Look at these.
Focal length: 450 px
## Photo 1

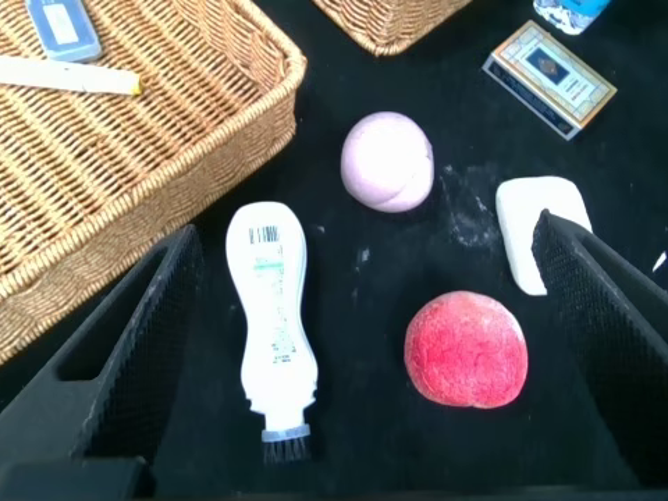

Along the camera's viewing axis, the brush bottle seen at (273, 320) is 0.25 metres out.
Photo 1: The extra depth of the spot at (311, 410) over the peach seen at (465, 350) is 0.04 metres.
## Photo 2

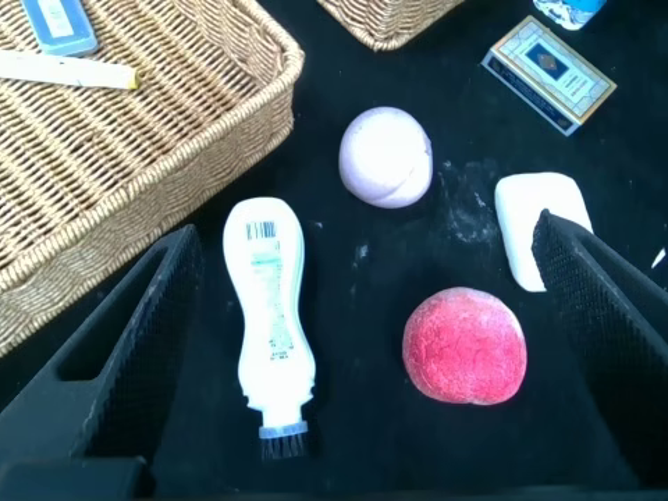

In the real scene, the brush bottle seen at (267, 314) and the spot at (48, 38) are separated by 0.24 metres, point to point.
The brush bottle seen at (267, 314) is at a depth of 0.25 metres.
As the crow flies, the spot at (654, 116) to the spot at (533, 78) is 0.13 metres.
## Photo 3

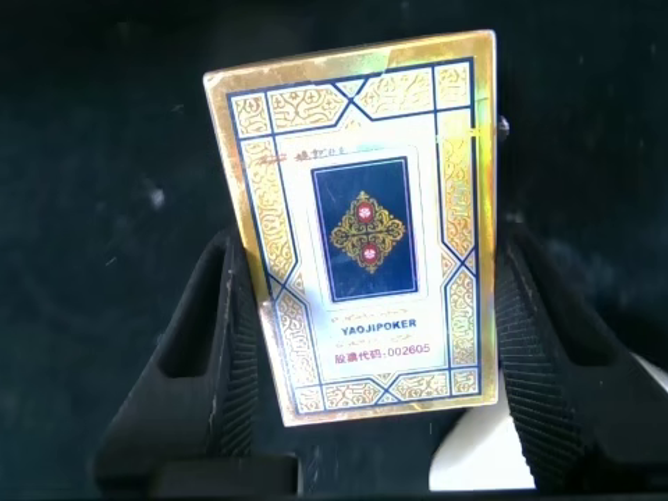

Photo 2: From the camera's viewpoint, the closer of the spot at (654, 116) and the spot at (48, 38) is the spot at (48, 38).
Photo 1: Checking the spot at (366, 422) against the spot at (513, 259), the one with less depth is the spot at (366, 422).
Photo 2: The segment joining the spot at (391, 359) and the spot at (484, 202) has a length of 0.14 metres.
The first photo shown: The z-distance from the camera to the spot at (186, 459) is 0.25 metres.
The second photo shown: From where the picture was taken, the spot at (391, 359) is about 0.29 metres away.
